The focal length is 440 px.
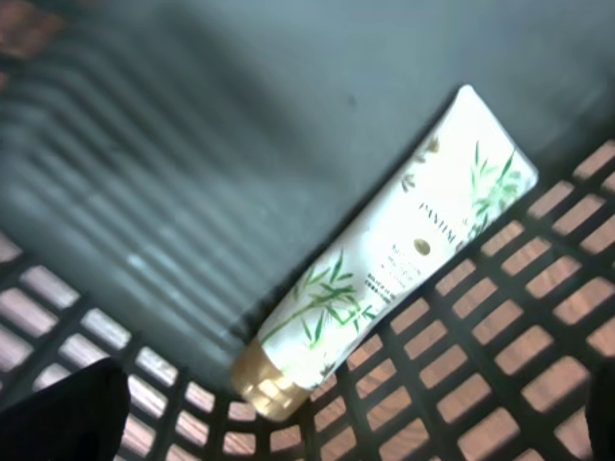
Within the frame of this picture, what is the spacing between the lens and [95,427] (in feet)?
0.29

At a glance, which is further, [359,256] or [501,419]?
[359,256]

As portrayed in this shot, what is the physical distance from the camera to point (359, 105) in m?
0.25

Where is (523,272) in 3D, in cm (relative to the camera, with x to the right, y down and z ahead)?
(11.8, 2.3, 22.8)

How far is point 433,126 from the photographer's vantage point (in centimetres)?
25.4

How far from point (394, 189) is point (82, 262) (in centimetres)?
18.4

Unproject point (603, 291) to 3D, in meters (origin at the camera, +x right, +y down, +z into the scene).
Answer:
(0.136, 0.028, 0.189)

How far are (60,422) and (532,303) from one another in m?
0.21

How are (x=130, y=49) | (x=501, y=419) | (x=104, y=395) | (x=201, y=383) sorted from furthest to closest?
(x=201, y=383) → (x=130, y=49) → (x=501, y=419) → (x=104, y=395)

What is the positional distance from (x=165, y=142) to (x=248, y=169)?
0.05 m

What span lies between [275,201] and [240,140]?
40 mm

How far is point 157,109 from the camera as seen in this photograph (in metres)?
0.24

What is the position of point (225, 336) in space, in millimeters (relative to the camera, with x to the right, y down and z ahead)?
(-52, 68, 289)

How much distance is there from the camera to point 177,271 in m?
0.27

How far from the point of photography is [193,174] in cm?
25.5

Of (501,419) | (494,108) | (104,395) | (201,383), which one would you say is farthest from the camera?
(201,383)

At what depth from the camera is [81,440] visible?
86mm

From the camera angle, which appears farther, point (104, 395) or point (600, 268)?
point (600, 268)

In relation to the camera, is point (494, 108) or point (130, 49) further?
point (494, 108)

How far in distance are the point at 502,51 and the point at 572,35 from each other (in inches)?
1.74

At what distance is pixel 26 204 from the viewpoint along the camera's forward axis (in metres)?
0.25

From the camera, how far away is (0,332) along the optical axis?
7.93 inches

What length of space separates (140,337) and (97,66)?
0.493ft
